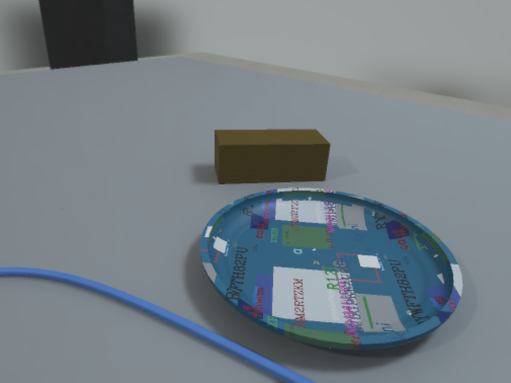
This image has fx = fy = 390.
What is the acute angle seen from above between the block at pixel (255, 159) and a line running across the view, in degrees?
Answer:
About 11°
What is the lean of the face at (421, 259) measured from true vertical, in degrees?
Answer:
About 67°
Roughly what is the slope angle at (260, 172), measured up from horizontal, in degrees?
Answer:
About 90°
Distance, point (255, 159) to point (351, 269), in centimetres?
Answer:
About 14 centimeters
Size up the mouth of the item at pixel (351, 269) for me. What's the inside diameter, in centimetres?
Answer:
About 15 centimeters
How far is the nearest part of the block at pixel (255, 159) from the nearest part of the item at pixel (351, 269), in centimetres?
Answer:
About 5 centimeters
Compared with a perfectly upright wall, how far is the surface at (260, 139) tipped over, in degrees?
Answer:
About 89°
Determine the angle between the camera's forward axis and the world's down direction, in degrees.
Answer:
About 63°
